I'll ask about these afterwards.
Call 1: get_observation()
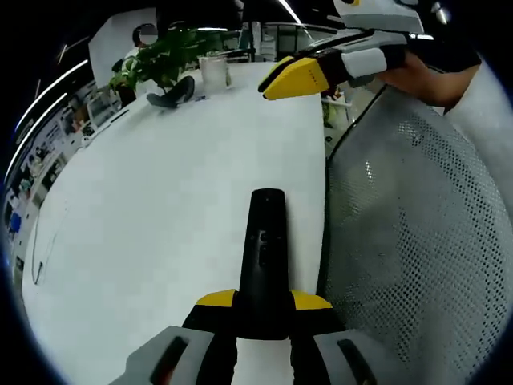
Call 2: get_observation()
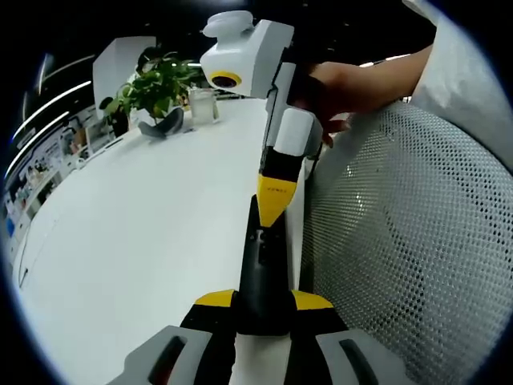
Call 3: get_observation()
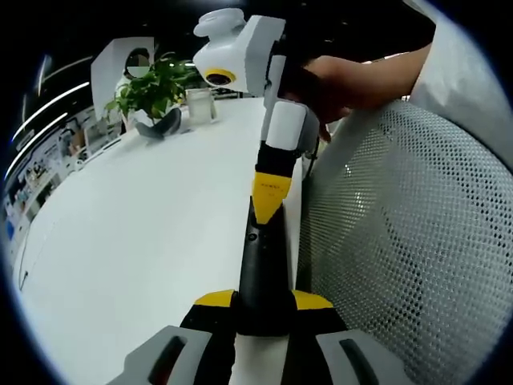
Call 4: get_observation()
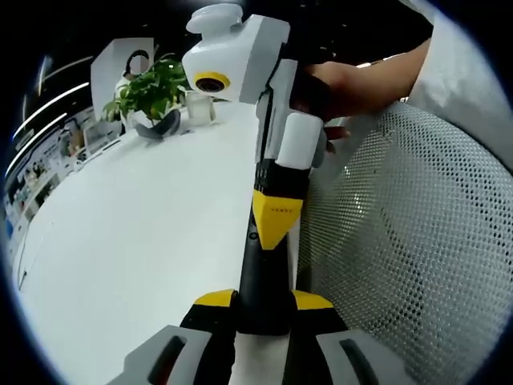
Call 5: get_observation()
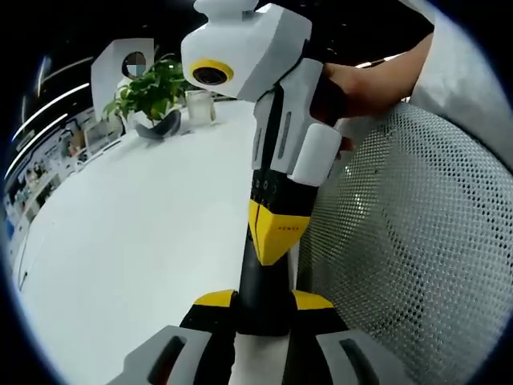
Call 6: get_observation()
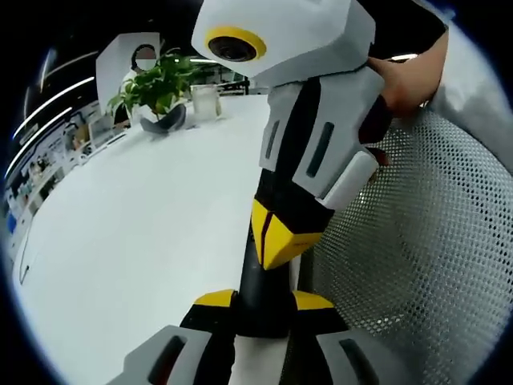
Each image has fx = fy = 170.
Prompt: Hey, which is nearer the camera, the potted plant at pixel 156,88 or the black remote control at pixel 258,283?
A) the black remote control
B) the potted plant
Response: A) the black remote control

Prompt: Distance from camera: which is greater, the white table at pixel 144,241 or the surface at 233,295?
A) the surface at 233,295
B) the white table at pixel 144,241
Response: B) the white table at pixel 144,241

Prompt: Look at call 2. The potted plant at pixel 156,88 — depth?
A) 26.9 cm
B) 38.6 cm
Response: B) 38.6 cm

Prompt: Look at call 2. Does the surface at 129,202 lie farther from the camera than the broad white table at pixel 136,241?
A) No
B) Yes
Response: B) Yes

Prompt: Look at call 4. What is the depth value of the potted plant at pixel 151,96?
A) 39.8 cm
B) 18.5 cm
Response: A) 39.8 cm

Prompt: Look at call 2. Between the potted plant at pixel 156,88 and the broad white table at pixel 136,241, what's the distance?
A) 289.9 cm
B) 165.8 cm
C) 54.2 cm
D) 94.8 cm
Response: C) 54.2 cm

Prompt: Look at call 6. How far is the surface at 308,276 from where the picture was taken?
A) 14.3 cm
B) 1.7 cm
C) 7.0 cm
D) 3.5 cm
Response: A) 14.3 cm

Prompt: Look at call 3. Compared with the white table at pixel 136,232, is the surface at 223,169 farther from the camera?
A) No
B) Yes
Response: B) Yes

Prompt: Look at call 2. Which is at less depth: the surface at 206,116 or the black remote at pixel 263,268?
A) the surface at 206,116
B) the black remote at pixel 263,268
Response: B) the black remote at pixel 263,268

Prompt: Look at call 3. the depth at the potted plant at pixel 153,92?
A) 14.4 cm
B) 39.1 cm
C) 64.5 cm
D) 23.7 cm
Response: B) 39.1 cm

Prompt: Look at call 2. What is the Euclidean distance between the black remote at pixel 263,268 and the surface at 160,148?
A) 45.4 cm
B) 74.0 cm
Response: A) 45.4 cm

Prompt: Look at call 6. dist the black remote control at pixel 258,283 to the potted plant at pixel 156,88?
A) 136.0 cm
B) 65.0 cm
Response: B) 65.0 cm

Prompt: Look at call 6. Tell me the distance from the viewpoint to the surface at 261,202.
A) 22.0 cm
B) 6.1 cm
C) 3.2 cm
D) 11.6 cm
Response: D) 11.6 cm

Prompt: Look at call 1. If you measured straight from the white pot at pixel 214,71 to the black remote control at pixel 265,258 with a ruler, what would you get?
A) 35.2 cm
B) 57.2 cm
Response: B) 57.2 cm

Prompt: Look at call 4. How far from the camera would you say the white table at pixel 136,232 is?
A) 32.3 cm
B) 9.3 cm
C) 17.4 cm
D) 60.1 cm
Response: C) 17.4 cm

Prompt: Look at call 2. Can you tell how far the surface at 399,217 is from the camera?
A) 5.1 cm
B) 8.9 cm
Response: B) 8.9 cm

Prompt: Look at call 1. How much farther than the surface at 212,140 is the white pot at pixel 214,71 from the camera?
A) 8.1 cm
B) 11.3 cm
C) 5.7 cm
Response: B) 11.3 cm

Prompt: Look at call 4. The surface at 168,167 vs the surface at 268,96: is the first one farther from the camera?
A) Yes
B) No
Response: A) Yes

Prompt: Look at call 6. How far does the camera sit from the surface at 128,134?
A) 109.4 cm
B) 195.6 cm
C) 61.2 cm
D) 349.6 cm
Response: C) 61.2 cm

